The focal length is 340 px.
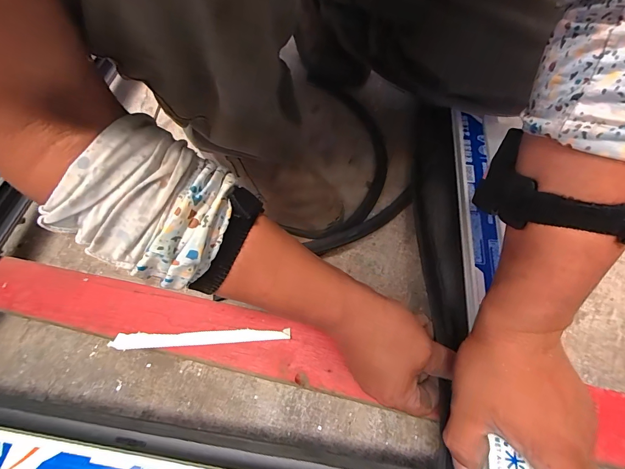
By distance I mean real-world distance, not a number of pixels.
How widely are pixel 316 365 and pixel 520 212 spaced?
0.22m

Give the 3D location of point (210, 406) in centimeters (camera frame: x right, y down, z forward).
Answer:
(-10.8, 18.2, 36.5)

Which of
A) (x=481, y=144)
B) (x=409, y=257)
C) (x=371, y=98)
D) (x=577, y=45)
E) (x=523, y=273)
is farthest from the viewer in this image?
(x=371, y=98)

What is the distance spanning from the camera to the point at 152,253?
19.9cm

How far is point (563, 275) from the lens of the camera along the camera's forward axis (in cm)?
21.0

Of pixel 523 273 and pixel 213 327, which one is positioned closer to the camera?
pixel 523 273

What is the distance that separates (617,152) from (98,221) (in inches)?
10.88

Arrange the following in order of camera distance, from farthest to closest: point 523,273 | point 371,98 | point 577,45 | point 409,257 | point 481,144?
point 371,98 → point 409,257 → point 481,144 → point 523,273 → point 577,45

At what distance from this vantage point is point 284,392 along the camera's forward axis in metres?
0.37

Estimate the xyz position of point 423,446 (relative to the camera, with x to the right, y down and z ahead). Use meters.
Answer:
(0.109, 0.208, 0.337)

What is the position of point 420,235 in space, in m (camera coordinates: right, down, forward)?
(0.126, 0.001, 0.399)

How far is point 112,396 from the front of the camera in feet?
1.23

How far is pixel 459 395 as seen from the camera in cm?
24.1

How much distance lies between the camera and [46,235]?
485 mm

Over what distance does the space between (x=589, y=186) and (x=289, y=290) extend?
7.49 inches

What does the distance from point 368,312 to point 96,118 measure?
0.21 metres

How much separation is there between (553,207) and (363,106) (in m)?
0.44

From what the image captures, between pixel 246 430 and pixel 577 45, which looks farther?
pixel 246 430

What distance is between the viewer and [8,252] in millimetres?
467

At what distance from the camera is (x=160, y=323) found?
369mm

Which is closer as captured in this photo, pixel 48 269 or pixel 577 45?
pixel 577 45

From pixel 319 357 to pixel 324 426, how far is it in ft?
0.24

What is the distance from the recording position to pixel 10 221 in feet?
1.41
